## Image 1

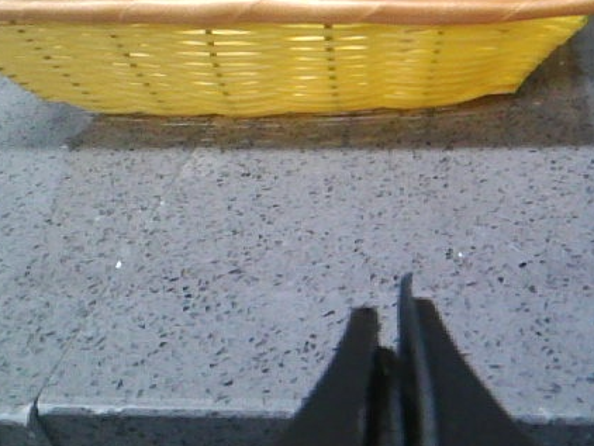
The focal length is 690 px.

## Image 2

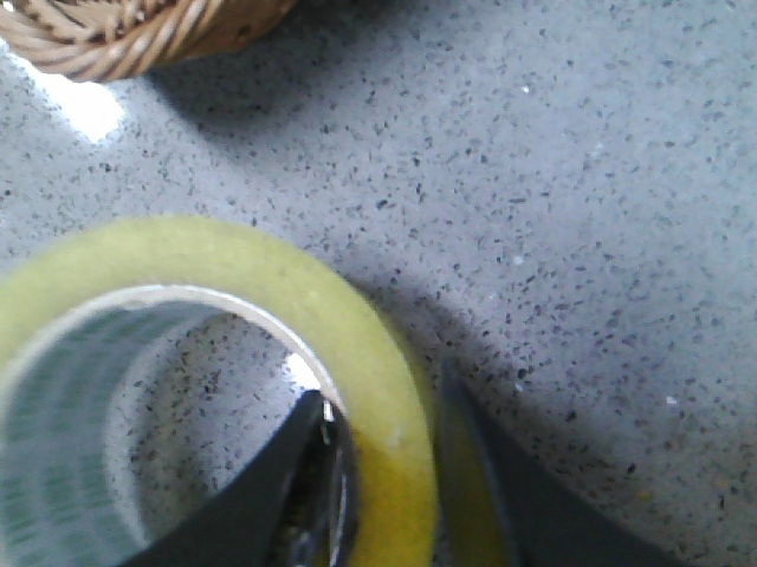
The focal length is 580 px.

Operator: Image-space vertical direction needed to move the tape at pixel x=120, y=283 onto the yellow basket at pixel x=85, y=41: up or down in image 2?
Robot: up
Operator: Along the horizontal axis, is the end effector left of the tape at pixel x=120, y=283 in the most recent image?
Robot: no
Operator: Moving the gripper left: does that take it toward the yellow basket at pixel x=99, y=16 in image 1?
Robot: yes
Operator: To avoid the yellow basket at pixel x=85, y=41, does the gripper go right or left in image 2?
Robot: right
